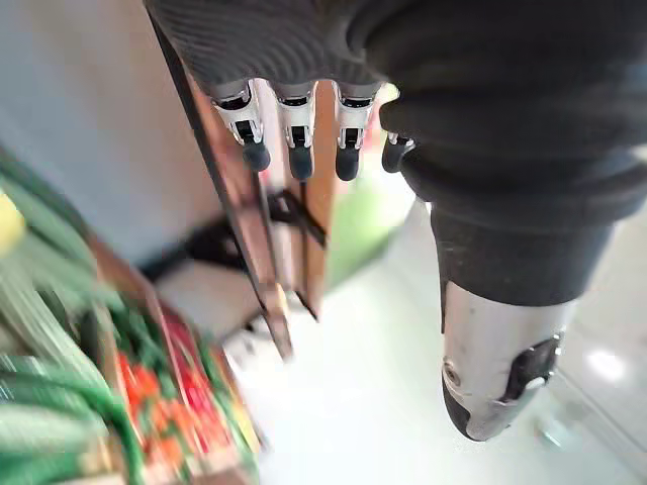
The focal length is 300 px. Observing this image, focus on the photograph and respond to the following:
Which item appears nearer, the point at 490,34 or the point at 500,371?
the point at 490,34

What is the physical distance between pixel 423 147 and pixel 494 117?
17 millimetres

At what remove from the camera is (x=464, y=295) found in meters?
0.083

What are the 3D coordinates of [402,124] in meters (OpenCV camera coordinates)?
(0.015, -0.027, 0.064)

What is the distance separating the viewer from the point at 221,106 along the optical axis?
116 millimetres

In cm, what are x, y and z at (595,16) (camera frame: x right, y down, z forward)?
(3.4, -3.0, 3.9)

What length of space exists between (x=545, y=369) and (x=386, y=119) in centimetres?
8.2

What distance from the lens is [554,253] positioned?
65mm

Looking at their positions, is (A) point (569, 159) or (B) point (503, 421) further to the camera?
(B) point (503, 421)

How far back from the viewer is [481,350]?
8.9 cm

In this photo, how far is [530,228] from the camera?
62 millimetres

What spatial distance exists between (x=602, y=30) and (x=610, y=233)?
0.139 feet

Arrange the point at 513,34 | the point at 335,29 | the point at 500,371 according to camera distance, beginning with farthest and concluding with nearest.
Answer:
1. the point at 500,371
2. the point at 335,29
3. the point at 513,34

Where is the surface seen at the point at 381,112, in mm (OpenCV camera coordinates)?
(11, -32, 71)

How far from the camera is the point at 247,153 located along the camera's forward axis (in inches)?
6.32

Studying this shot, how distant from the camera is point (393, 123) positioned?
6.6 cm

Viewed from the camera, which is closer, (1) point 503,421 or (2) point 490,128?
(2) point 490,128

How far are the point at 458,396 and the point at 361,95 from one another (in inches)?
4.73

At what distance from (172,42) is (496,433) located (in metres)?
0.167

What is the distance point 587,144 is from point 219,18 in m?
0.077

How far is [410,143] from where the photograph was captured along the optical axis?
144mm

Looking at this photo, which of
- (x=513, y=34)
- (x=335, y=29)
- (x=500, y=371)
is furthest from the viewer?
(x=500, y=371)

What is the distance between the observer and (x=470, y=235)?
7.1 cm
